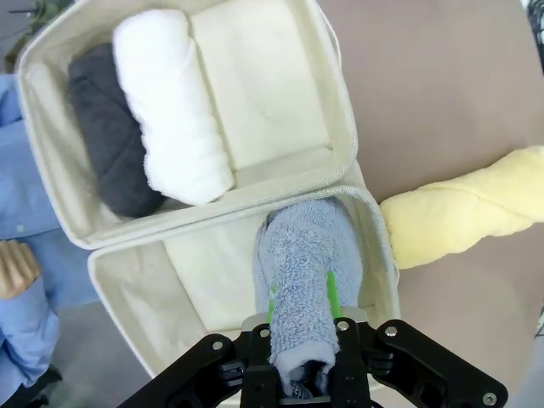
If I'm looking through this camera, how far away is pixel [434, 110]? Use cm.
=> 30.4
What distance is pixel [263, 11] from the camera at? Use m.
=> 0.295
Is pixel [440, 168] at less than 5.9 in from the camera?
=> No.
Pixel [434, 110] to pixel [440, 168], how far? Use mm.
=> 69
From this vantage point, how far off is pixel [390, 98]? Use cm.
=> 30.9
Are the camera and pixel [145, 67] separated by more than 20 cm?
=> Yes.
